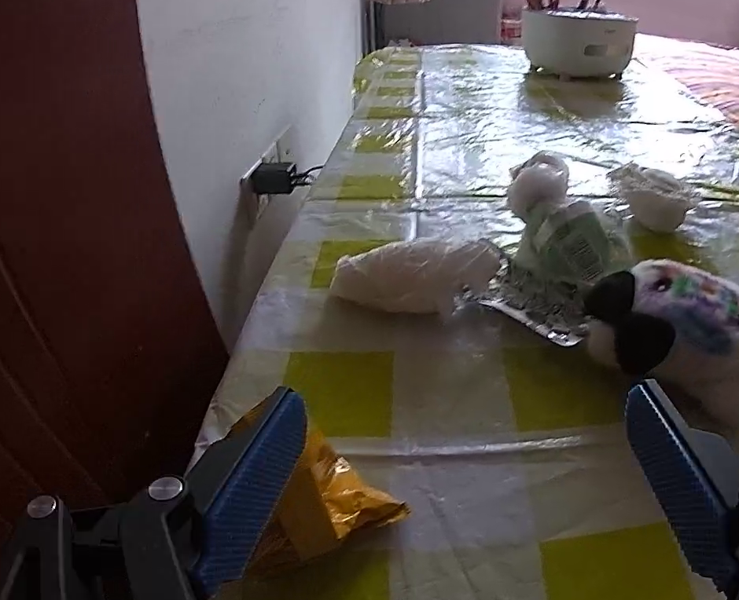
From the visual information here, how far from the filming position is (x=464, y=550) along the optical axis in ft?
0.53

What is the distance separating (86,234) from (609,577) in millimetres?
263

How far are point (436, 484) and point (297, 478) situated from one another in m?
0.07

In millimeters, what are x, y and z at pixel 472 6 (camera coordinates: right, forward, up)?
(408, 1829, 1303)

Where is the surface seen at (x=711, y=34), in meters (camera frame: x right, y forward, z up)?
(1.990, 2.027, 1.595)

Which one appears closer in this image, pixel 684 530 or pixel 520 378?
pixel 684 530

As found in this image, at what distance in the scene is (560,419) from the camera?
202mm

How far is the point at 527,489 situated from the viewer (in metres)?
0.18

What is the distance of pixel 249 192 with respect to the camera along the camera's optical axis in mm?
736

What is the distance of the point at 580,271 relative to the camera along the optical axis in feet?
0.80

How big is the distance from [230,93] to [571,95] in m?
0.50

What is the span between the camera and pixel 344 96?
54.18 inches

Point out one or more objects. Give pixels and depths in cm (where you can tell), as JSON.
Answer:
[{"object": "crumpled yellow wrapper", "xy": [329, 504]}, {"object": "white plastic bag", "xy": [408, 276], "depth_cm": 25.4}, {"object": "small green packet", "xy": [565, 237], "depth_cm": 25.2}, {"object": "plush toy", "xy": [671, 331], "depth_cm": 18.2}, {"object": "checked table", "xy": [467, 590], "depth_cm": 14.9}, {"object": "foil blister pack", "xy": [534, 308], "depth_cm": 24.9}]

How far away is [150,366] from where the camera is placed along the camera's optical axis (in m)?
0.26

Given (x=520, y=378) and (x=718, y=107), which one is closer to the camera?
(x=520, y=378)

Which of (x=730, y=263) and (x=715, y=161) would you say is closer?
(x=730, y=263)

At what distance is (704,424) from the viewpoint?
0.18 metres

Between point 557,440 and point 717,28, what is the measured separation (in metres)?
3.14
